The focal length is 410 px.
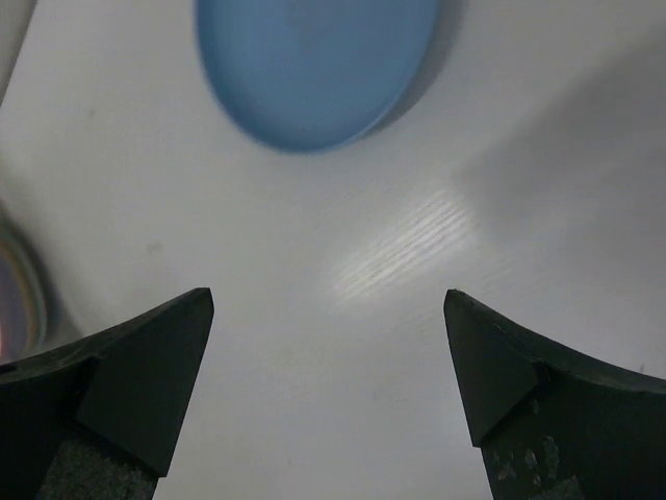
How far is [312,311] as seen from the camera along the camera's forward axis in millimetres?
365

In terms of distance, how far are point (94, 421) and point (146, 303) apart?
1.477 ft

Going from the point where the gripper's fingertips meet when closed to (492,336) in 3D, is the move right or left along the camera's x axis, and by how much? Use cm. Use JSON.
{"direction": "right", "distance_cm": 4.3}

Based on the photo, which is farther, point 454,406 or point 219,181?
point 219,181

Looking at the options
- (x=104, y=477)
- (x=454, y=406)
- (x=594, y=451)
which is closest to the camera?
(x=594, y=451)

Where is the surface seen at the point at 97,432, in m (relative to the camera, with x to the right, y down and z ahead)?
(-0.050, 0.038, 0.082)

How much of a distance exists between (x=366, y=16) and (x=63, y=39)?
40.1 centimetres

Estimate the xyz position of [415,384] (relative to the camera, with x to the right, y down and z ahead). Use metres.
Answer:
(0.059, 0.111, 0.327)

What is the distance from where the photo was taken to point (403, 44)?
272 millimetres

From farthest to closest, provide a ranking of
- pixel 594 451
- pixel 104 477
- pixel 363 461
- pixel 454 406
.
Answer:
pixel 363 461, pixel 454 406, pixel 104 477, pixel 594 451

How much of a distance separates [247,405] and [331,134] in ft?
0.976

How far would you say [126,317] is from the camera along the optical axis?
0.518 m

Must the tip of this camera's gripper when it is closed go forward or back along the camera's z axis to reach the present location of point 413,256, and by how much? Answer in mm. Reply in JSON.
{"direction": "forward", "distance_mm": 158}

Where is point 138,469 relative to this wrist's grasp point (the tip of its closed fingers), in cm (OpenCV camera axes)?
(-4.4, 3.5, -5.1)

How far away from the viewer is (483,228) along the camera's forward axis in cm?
27.8

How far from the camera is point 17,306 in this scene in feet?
1.798

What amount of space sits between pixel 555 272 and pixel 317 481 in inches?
12.02

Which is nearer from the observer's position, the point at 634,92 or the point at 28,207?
the point at 634,92

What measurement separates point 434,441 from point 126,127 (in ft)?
1.448

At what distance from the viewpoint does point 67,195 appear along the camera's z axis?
21.00 inches

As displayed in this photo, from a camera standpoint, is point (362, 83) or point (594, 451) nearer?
point (594, 451)

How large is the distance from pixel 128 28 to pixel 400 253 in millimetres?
366

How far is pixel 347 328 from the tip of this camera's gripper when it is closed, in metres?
0.208

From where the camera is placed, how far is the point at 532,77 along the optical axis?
0.809 feet

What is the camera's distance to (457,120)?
0.273 metres

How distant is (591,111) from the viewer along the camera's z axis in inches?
9.25

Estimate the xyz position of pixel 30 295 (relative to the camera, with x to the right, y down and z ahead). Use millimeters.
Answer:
(-432, 67, 560)
